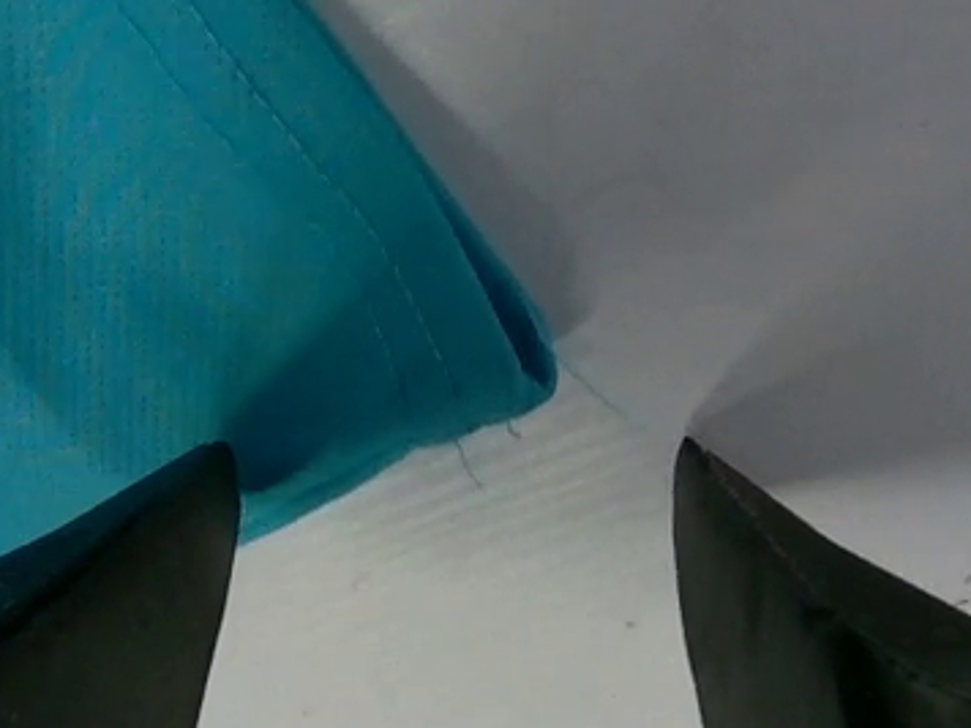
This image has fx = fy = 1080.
Is the teal fabric at 4,197 beyond where the jaws end up after a 0.9 centimetres advance along their pointing direction? Answer yes or no. Answer: yes
Operator check: the teal fabric at 4,197 left or right of TCP? Answer: left
